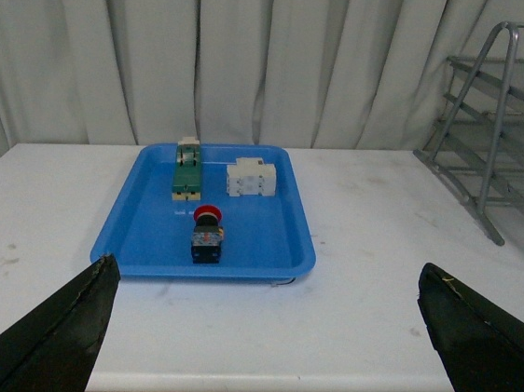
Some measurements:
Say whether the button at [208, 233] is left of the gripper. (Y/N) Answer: Y.
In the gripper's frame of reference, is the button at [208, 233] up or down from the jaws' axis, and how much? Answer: Down 22 cm.
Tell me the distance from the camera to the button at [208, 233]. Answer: 46 cm.
